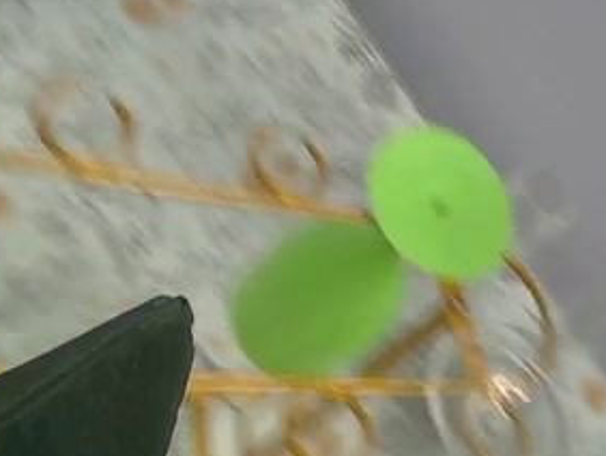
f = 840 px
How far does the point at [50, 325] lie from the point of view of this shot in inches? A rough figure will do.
25
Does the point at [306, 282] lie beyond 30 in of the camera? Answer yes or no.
No.
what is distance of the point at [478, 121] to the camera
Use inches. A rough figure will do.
38
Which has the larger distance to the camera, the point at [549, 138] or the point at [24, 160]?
point at [549, 138]
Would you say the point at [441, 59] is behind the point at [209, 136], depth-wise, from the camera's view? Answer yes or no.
Yes.
